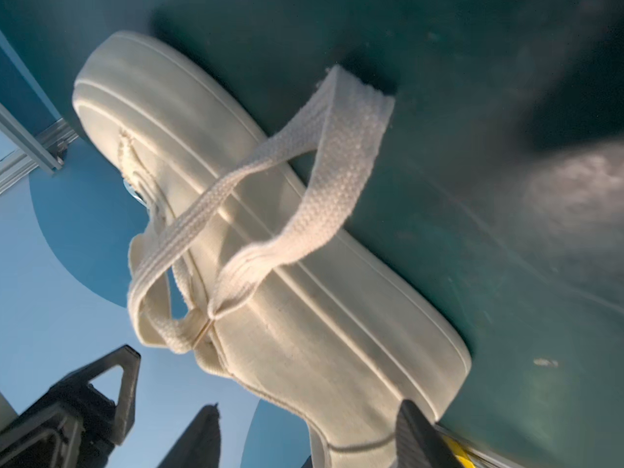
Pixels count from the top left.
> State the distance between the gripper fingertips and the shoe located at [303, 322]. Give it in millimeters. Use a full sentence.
The shoe located at [303, 322] sits 52 mm from the gripper's fingertips.
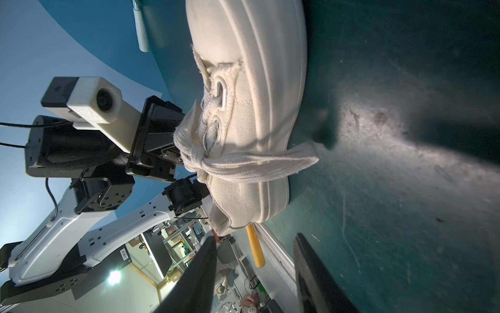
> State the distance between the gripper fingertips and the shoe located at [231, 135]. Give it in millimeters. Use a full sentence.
The shoe located at [231, 135] sits 70 mm from the gripper's fingertips.
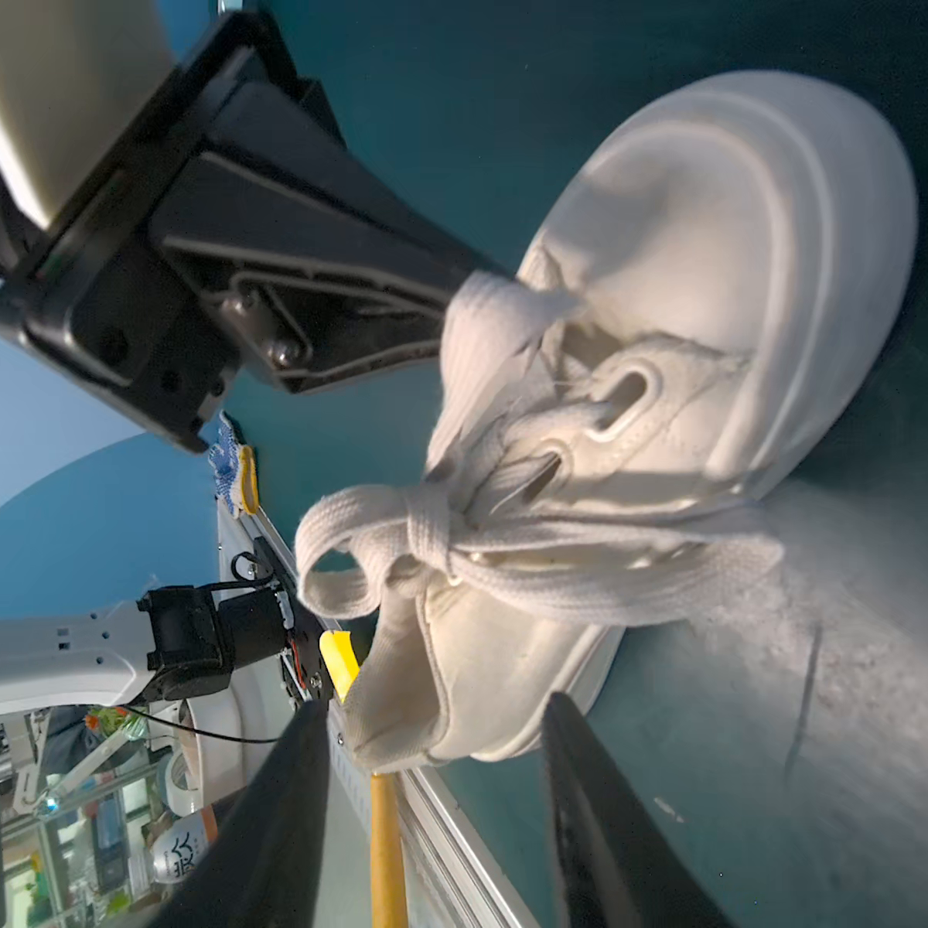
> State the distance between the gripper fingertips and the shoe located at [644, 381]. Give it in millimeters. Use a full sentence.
The shoe located at [644, 381] sits 89 mm from the gripper's fingertips.
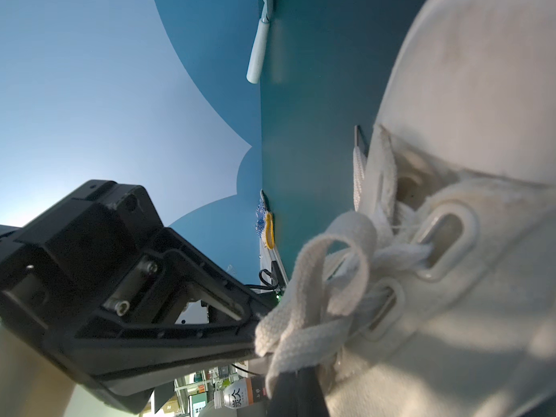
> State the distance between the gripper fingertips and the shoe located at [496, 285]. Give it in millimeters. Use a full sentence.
The shoe located at [496, 285] sits 68 mm from the gripper's fingertips.
